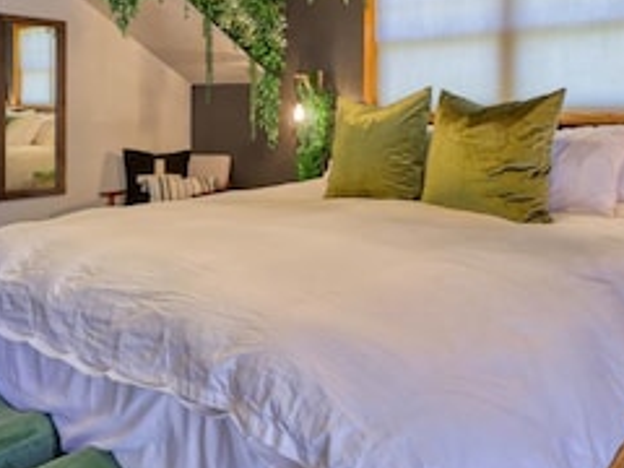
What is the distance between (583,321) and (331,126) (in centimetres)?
281

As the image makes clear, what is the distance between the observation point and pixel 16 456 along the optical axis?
1695 mm

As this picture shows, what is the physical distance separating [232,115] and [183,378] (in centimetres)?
384

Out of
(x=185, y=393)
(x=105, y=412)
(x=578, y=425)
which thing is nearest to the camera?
(x=578, y=425)

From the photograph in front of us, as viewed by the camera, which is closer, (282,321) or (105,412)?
(282,321)

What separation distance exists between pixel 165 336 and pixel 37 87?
12.9 feet

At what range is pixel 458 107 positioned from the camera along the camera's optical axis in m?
2.45

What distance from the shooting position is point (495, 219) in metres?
2.09

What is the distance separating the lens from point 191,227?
200 cm

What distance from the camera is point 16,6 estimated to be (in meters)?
4.36

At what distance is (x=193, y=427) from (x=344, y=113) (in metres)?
1.85

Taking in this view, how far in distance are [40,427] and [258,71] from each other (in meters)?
3.01

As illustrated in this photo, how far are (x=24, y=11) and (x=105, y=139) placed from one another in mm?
1082

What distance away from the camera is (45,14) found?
449cm

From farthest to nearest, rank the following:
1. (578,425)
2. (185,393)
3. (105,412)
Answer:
1. (105,412)
2. (185,393)
3. (578,425)

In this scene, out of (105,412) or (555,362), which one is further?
(105,412)

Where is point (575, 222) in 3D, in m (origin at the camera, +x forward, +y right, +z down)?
(2.05, 0.93, -0.05)

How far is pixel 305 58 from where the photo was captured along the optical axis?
4.04 metres

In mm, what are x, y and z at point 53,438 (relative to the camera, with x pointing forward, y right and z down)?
(1761, -607, 469)

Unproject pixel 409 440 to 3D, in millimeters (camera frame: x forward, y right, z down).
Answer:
(966, 156, 290)

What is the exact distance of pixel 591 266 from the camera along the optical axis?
1506 mm

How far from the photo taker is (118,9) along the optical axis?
3.92m
